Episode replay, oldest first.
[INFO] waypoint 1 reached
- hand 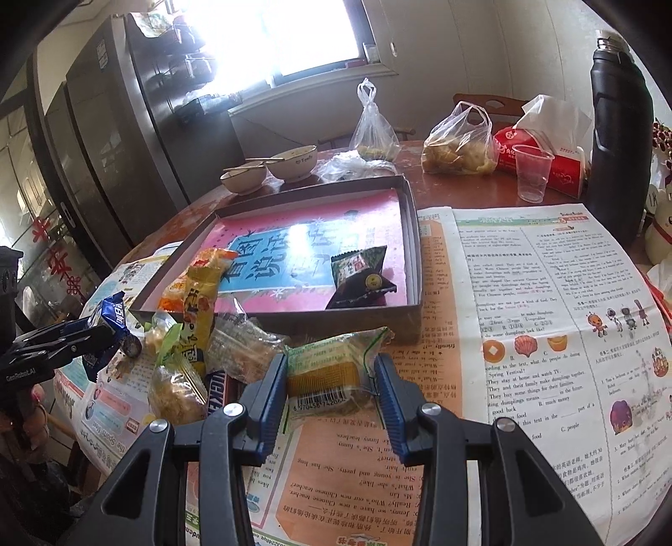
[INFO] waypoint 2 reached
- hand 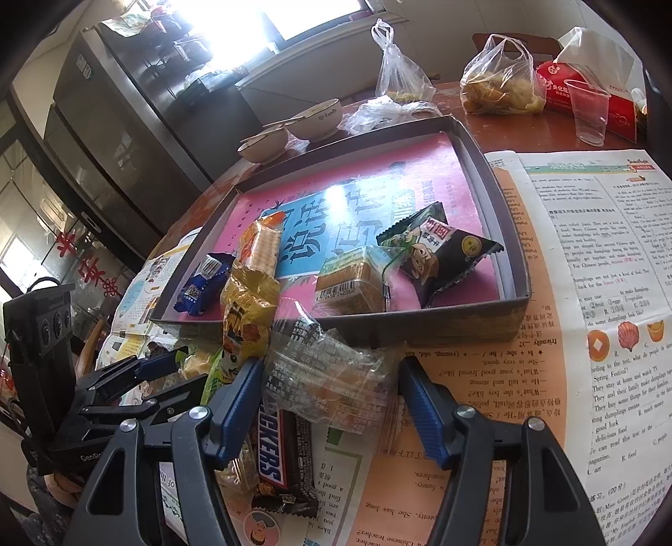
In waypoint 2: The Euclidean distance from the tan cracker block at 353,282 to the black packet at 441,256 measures 4.5 cm.
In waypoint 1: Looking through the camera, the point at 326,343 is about 11.1 cm away.
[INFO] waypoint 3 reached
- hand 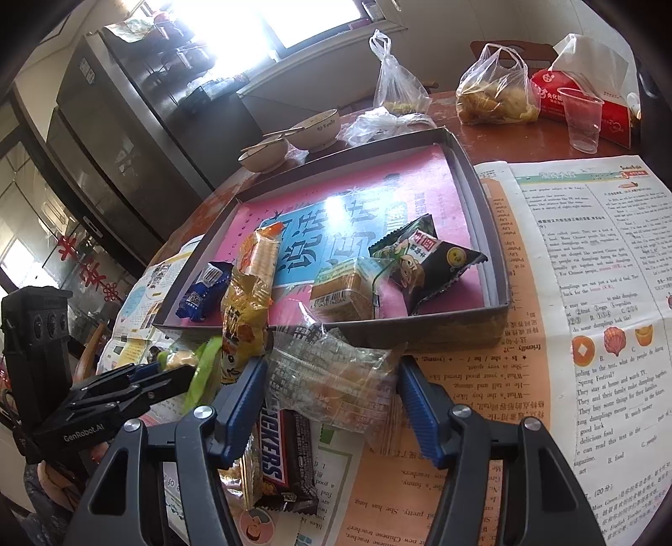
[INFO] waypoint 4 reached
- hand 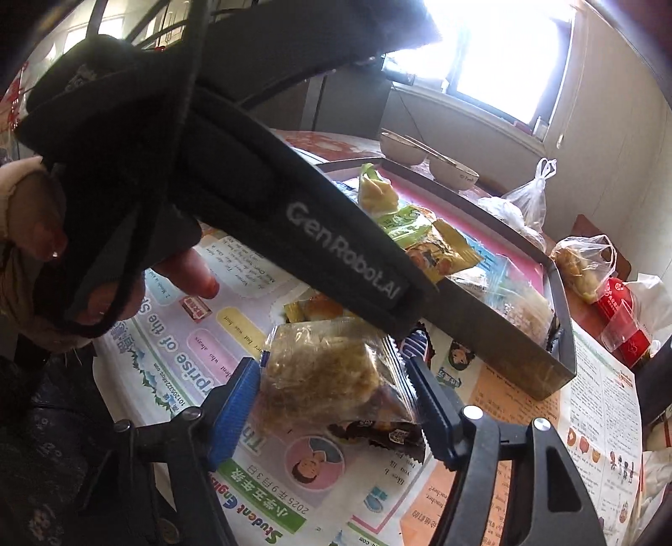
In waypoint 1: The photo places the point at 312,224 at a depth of 31.2 cm.
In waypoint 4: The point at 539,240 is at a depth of 29.7 cm.
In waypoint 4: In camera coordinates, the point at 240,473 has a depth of 8.6 cm.
